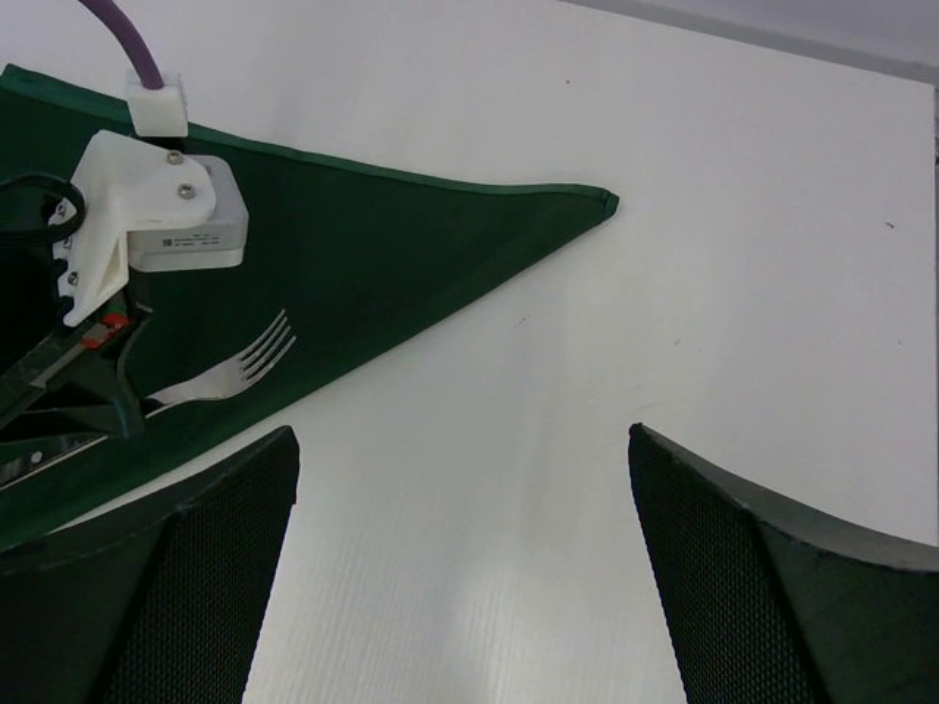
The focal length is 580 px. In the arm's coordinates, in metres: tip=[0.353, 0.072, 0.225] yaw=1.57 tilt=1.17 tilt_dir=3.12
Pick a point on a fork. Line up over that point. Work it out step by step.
Fork: at (226, 380)
Where the gripper would land: (445, 490)
Gap right in the image ~ -0.136 m
Gap up in the image ~ 0.066 m
Image right, in the arm's axes = (cos(yaw), sin(yaw)) = (cos(1.57), sin(1.57)) = (0.001, 1.000)
Image up, in the arm's axes = (-sin(yaw), cos(yaw)) = (-1.000, 0.001)
Move = gap right * image right + gap up * image up = -0.136 * (0.001, 1.000) + 0.066 * (-1.000, 0.001) = (-0.066, -0.136) m
New position = tip + move = (0.353, 0.072) + (-0.066, -0.136) = (0.287, -0.064) m
Length of the move = sqrt((-0.066)**2 + (-0.136)**2) = 0.151 m
Lined up to begin with (within 0.02 m)? 0.151 >= 0.02, so no
